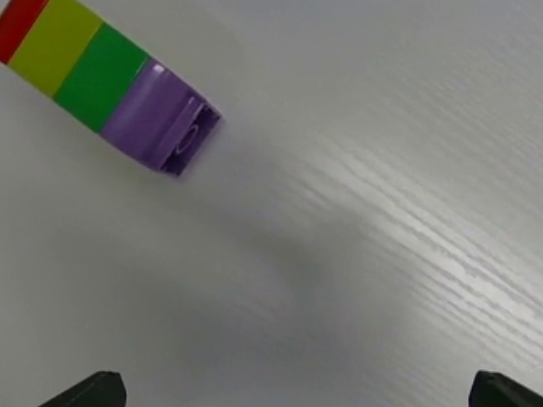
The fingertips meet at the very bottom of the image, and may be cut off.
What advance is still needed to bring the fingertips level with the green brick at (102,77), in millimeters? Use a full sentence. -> Along the tool axis, the green brick at (102,77) sits beyond the tool tip by 111 mm.
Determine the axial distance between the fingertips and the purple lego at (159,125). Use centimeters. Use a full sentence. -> Only counting the approach direction, the purple lego at (159,125) is forward of the fingertip plane by 11 cm.
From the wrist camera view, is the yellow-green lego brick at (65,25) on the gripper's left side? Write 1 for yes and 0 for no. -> 1
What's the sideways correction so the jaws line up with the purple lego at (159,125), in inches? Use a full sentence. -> The off-center distance of the purple lego at (159,125) from the gripper centerline is 2 in to the left.
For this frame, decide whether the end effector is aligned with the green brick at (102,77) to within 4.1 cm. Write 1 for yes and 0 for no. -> 0
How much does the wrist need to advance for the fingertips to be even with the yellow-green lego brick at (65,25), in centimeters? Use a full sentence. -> Along the gripper's pointing direction, the yellow-green lego brick at (65,25) lies ahead of the fingertips by 12 cm.
